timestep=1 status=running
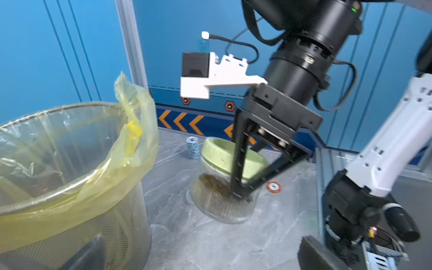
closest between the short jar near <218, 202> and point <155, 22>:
short jar near <218, 202>
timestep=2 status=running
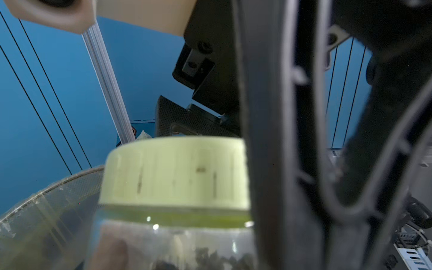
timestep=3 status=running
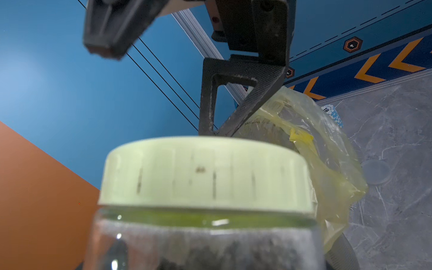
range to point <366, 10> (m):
0.548
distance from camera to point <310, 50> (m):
0.671
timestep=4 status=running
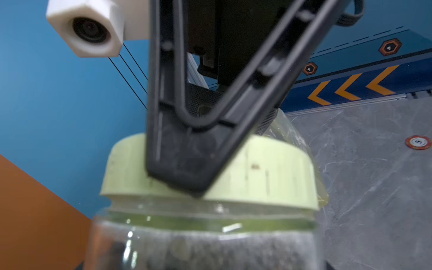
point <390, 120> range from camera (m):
0.548
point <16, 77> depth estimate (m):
0.371
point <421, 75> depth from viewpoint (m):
0.600
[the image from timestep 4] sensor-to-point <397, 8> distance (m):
0.521
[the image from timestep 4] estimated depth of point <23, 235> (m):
0.361
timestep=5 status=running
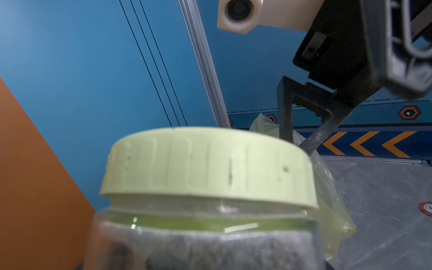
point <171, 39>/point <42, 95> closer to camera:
point <42, 95>
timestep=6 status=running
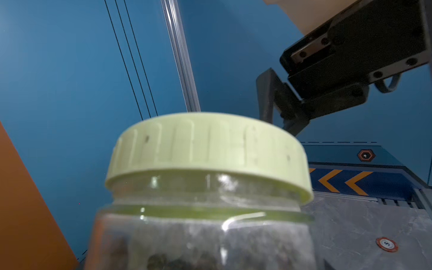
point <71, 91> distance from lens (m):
0.450
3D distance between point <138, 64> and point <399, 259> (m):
0.841
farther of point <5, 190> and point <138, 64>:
point <138, 64>
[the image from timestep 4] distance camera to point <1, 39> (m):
0.358
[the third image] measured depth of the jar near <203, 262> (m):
0.044
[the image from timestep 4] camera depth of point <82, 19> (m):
0.105
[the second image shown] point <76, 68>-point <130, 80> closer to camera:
point <76, 68>
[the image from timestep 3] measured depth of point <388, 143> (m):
0.481
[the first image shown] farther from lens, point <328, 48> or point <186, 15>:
point <186, 15>
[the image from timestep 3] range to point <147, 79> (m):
0.605
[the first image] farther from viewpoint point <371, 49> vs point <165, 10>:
point <165, 10>
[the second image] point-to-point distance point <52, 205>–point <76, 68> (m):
0.459
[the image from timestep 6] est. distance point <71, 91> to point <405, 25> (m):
0.557
